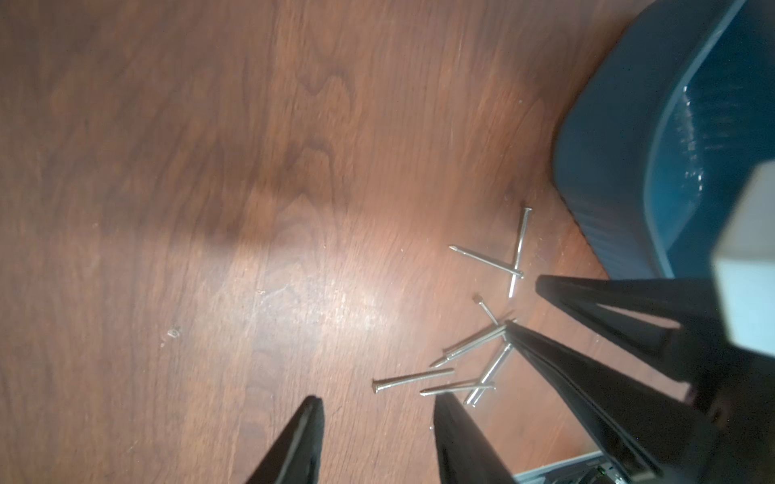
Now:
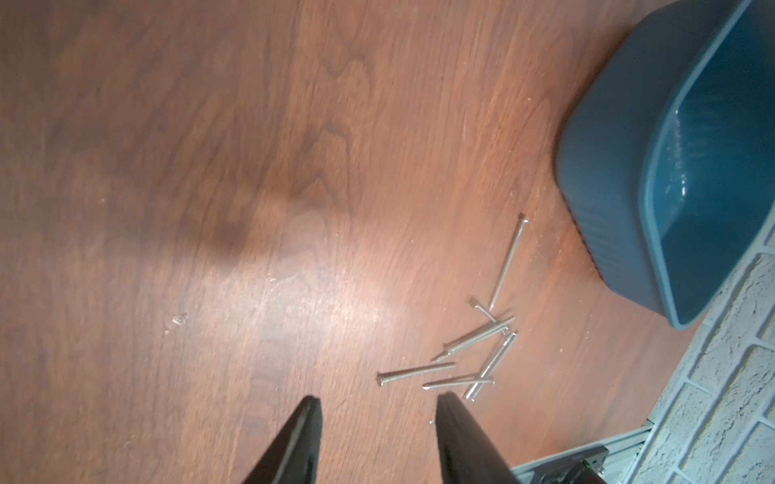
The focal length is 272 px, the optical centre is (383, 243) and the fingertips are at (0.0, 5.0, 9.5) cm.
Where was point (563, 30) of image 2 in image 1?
[554, 29]
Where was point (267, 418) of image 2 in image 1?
[263, 425]
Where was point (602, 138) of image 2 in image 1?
[598, 138]
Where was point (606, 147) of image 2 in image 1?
[601, 148]
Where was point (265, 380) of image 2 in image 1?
[260, 388]
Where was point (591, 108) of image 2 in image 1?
[587, 107]
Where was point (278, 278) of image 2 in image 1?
[268, 291]
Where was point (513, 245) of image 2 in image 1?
[511, 249]
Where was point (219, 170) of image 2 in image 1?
[204, 190]
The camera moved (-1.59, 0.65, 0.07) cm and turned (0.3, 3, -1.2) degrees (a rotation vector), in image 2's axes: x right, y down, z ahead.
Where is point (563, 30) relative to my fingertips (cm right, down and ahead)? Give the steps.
Match in image 1: (554, 29)
Lens distortion: small
Without the rotation = (554, 29) rotated by (-0.3, -3, 1.2) degrees = (538, 41)
Shift in x = 538 - 563 = -25 px
Pixels from centre = 538 - 383 = 155 px
Depth = (focal length × move right - pixels from centre × move ahead) / shift = (272 × (-1.59) - 155 × 0.07) / (-25) = (-432.48 - 10.85) / (-25) = -443.33 / (-25) = 17.7 cm
Right of the camera ≈ 11.8 cm
Down from the camera ≈ -13.1 cm
From the fingertips = (right, down, depth) - fingertips = (11.8, -13.1, 17.7) - (0.0, 5.0, 9.5) = (11.8, -18.1, 8.2) cm
If I closed now, would that point be between the fingertips? no
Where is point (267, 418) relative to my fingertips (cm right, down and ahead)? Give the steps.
Match in image 1: (263, 425)
Lens distortion: small
Without the rotation = (263, 425) rotated by (-0.3, -3, 1.2) degrees = (241, 429)
Shift in x = 241 - 267 = -26 px
Pixels from centre = 241 - 383 = -142 px
Depth = (focal length × move right - pixels from centre × move ahead) / shift = (272 × (-1.59) - (-142) × 0.07) / (-26) = (-432.48 - (-9.94)) / (-26) = -422.54 / (-26) = 16.3 cm
Right of the camera ≈ -6.9 cm
Down from the camera ≈ 9.9 cm
From the fingertips = (right, down, depth) - fingertips = (-6.9, 9.9, 16.3) - (0.0, 5.0, 9.5) = (-6.9, 4.9, 6.8) cm
If I closed now, would that point be between the fingertips? no
